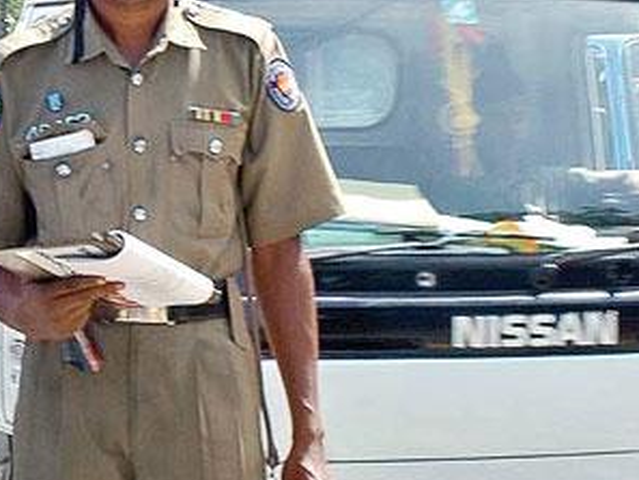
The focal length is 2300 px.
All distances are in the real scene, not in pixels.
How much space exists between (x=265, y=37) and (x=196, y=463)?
2.39 feet

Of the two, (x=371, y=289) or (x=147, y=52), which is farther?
(x=371, y=289)

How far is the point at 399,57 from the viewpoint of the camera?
5.87 metres

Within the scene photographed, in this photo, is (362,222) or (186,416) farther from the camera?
(362,222)

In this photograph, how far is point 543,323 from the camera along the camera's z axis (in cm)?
544

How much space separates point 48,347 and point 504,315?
196cm

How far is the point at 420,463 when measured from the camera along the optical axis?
5.33 metres

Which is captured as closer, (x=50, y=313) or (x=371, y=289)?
(x=50, y=313)

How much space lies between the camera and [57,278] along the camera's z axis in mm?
3499

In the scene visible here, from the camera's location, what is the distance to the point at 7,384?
227 inches

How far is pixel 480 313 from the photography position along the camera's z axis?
5.39 metres

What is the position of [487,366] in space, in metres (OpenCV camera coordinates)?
(0.39, 0.30, 5.40)

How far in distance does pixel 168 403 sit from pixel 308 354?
281mm

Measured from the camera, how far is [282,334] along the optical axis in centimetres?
377

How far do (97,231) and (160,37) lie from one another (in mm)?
334

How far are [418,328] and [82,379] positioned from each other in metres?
1.83

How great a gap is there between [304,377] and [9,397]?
2130 millimetres

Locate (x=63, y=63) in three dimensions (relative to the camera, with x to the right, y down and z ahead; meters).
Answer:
(-0.42, -0.29, 3.77)

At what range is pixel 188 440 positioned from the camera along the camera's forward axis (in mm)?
3598

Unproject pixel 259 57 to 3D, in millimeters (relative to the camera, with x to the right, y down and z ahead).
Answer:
(-99, -301, 3787)

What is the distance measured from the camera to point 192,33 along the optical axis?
3765 mm
